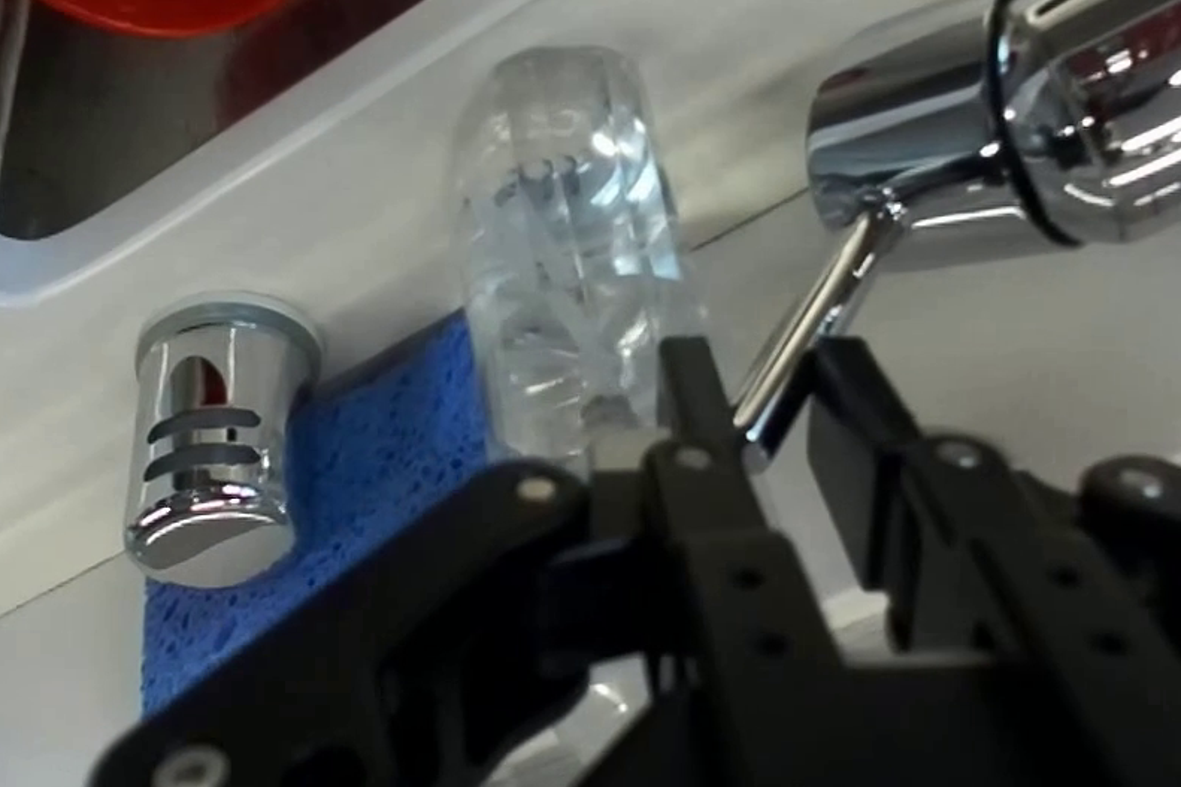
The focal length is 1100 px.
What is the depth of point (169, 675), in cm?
26.2
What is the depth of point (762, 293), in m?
0.264
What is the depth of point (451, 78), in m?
0.230
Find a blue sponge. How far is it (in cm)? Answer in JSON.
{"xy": [371, 459], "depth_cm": 26.4}
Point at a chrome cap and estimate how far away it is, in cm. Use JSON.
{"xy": [215, 427], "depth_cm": 24.5}
